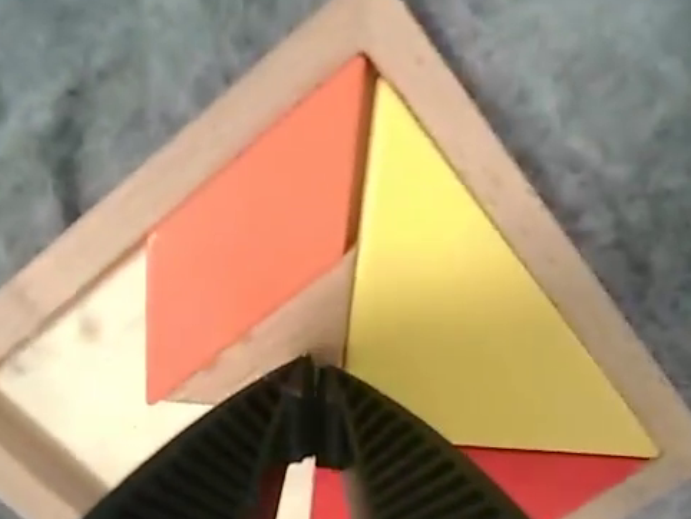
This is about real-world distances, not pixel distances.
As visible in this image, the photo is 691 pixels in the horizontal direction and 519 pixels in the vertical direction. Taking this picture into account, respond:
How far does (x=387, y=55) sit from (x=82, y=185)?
0.061 m

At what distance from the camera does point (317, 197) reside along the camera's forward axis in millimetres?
115

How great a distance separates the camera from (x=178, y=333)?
0.402ft

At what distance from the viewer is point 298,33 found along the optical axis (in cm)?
10.7

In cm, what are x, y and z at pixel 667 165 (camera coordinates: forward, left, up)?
(12.3, -6.1, 1.8)

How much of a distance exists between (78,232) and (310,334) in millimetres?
46

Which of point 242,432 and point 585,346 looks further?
point 585,346

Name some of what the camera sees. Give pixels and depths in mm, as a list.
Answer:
- big yellow triangle (459, 321): 123 mm
- tray (523, 227): 117 mm

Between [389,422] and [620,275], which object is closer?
[389,422]

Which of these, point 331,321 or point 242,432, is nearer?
point 242,432

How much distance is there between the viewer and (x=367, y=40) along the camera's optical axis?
108 millimetres

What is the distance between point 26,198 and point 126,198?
0.022m

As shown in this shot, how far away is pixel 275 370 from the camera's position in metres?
0.117

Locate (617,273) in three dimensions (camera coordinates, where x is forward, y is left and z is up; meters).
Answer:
(0.129, -0.055, -0.003)

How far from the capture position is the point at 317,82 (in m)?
0.109

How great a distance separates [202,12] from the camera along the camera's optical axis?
4.49 inches

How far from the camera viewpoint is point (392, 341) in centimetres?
12.4

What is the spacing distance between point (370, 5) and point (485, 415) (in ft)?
0.262
